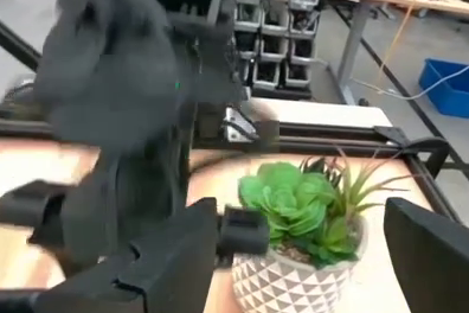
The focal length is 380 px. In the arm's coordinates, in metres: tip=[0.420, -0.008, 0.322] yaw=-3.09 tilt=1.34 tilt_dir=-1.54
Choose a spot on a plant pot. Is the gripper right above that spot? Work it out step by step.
Plant pot: at (289, 269)
Where the gripper would land: below the picture
Error right in the picture ≈ 0.038 m
Error up in the picture ≈ 0.142 m
Picture right, in the arm's axes = (cos(yaw), sin(yaw)) = (cos(-3.09), sin(-3.09)) = (-0.999, -0.052)
Picture up, in the arm's axes = (-sin(yaw), cos(yaw)) = (0.052, -0.999)
Move = error right × picture right + error up × picture up = 0.038 × (-0.999, -0.052) + 0.142 × (0.052, -0.999) = (-0.031, -0.144) m
Target = tip + move = (0.420, -0.008) + (-0.031, -0.144) = (0.389, -0.152) m
Length of the move = √((-0.031)² + (-0.144)²) = 0.147 m
Lined up (within 0.02 m)? 0.147 ≥ 0.02, so no
